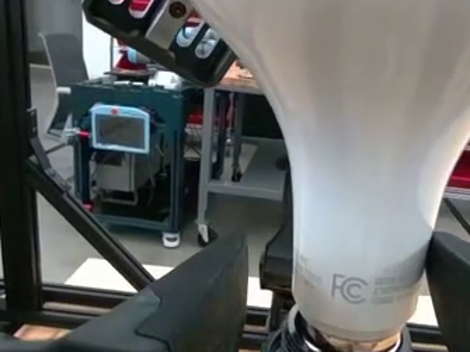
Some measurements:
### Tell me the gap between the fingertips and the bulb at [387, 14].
2.3 in.

